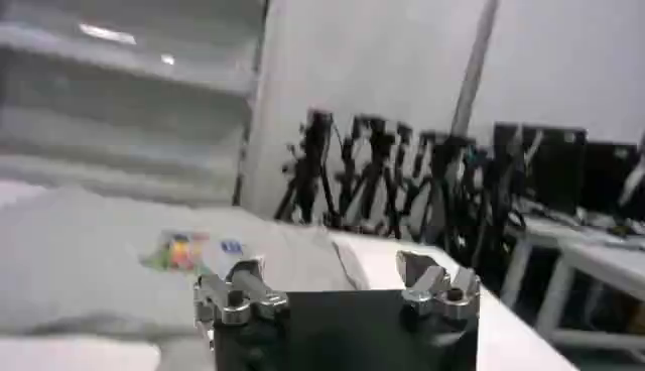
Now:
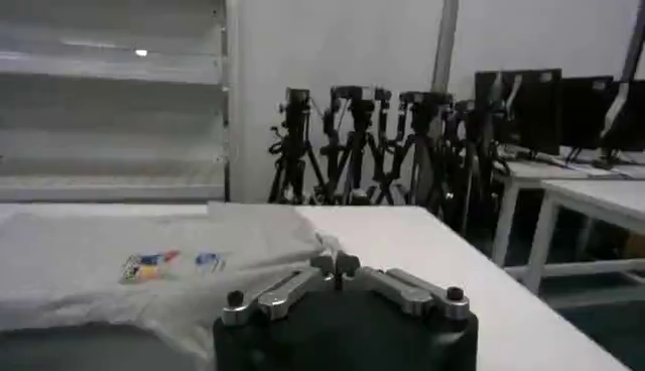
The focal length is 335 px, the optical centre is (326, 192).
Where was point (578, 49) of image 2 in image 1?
[599, 116]
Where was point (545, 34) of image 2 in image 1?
[568, 97]
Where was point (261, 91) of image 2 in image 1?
[283, 109]
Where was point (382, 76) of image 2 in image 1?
[404, 113]
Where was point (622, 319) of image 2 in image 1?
out of view
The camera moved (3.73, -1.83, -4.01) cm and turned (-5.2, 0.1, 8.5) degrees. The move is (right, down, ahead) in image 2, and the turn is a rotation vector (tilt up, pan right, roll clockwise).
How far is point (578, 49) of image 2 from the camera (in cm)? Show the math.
Same point in image 1: (599, 116)
Lens distortion: small
Corrected for the turn = (599, 116) rotated by (5.2, -0.1, -8.5) degrees = (590, 42)
Disparity in x = 590 − 578 = 12 px
Pixels from centre = 590 − 326 = 264 px
Depth = (focal length × move right − pixels from centre × move ahead) ÷ disparity = (335 × 3.73 − 264 × (-4.01)) ÷ 12 = (1249.55 − (-1058.64)) ÷ 12 = 2308.19 ÷ 12 = 192.3 cm
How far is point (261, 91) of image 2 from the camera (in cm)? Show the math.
Same point in image 1: (283, 109)
Lens distortion: small
Corrected for the turn = (283, 109) rotated by (5.2, -0.1, -8.5) degrees = (267, 84)
Disparity in y = 84 − 91 = -7 px, too small to triangulate
Depth ≈ 160.1 cm
